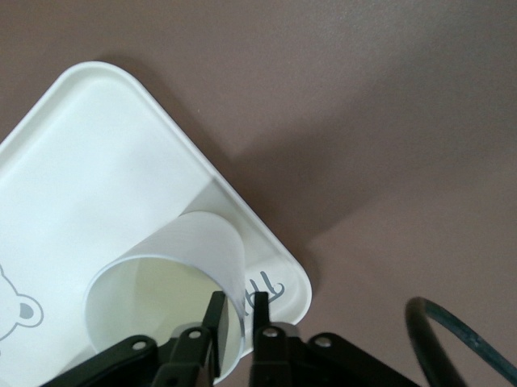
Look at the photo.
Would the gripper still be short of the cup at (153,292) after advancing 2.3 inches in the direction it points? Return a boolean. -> False
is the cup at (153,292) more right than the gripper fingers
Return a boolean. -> False
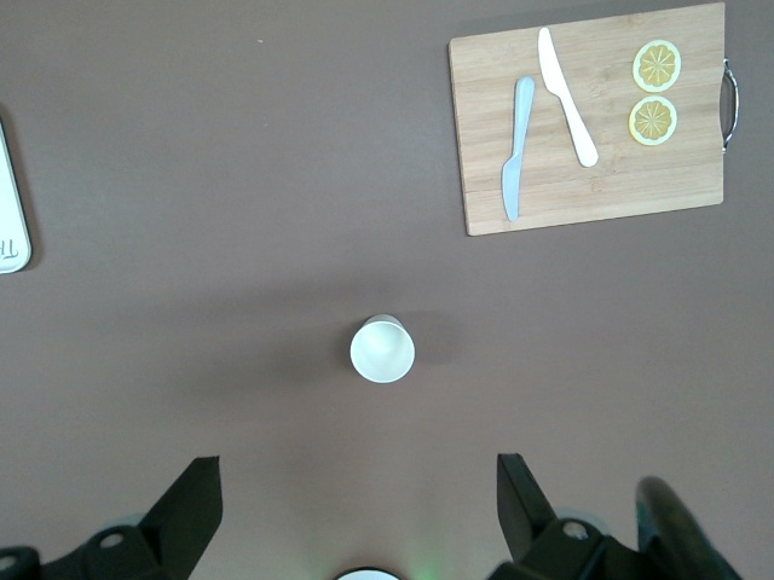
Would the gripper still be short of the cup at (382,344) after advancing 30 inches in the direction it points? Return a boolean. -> False
